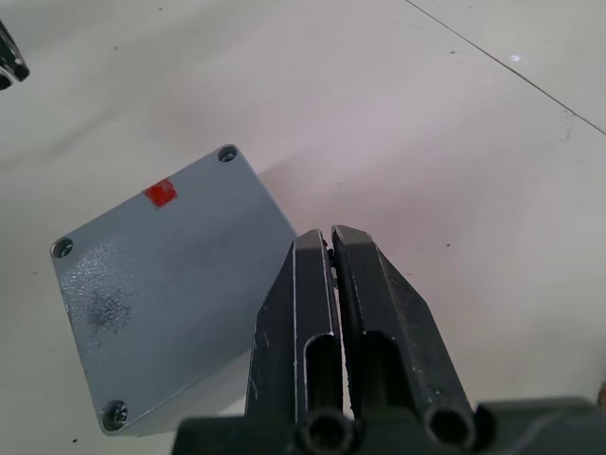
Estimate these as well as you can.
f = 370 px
1. Need depth of the spot at pixel (406,22) from the camera. Report lengths in cm.
24.9
2. What's the camera depth reading for the spot at pixel (177,223) in cm?
12.6
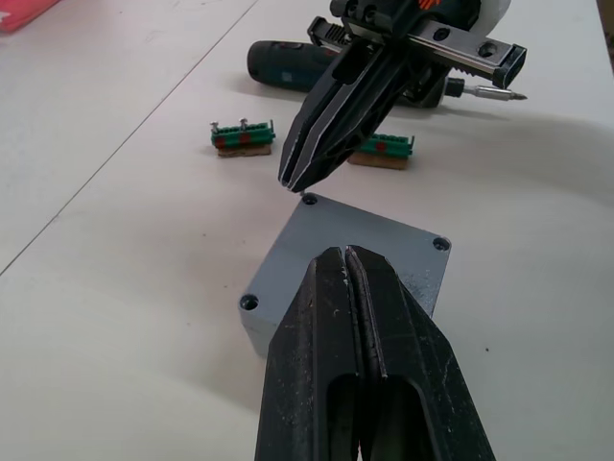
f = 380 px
3. Need depth of the spot at pixel (349,76) from the camera. Report lengths in cm.
17.5
4. What's the camera depth reading for the spot at pixel (339,142) in cm?
16.6
